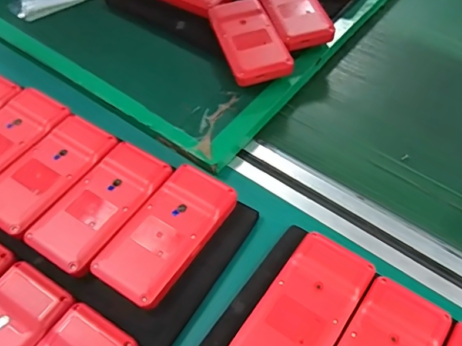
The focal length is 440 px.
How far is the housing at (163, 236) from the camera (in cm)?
37.1
